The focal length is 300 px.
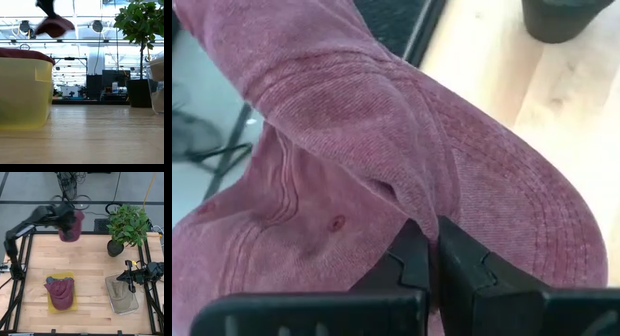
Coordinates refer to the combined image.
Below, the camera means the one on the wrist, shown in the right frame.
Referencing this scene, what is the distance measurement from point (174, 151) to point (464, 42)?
1323mm

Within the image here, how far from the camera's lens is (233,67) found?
126 millimetres

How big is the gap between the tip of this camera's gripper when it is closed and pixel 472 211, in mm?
39

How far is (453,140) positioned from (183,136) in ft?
5.02

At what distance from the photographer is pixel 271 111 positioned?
0.394ft

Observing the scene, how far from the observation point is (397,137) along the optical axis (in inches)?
4.46

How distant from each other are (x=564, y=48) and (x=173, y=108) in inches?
75.59

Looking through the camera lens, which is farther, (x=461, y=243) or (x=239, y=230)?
(x=239, y=230)

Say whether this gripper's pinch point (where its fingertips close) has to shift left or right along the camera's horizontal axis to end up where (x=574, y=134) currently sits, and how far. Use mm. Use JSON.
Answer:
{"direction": "right", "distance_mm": 219}

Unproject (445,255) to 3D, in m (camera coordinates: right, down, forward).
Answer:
(0.013, 0.023, 0.079)

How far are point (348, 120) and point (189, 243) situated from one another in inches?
4.86

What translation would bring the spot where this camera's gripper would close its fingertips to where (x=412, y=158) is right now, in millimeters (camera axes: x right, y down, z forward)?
(-4, -23, 2)

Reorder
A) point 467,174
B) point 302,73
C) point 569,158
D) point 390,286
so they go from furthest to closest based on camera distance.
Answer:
point 569,158
point 467,174
point 302,73
point 390,286

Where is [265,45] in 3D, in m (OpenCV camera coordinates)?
(-0.054, -0.051, 0.124)

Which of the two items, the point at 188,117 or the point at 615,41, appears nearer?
the point at 615,41

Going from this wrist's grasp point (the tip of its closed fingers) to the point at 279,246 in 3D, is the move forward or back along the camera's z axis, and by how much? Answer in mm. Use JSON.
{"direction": "forward", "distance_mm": 40}

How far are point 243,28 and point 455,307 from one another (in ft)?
0.44

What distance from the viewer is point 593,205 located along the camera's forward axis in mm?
366

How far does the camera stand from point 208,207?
17.8 centimetres

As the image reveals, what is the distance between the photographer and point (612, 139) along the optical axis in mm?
372

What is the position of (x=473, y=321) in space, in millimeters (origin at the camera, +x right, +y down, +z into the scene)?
(16, 31, 61)

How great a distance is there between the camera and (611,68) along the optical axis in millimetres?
387

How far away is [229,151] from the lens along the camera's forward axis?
148.0 cm

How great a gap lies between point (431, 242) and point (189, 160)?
1.53 m

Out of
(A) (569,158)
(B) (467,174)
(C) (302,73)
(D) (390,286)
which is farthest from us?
(A) (569,158)

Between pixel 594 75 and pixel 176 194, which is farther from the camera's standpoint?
pixel 176 194

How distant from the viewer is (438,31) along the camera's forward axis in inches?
18.18
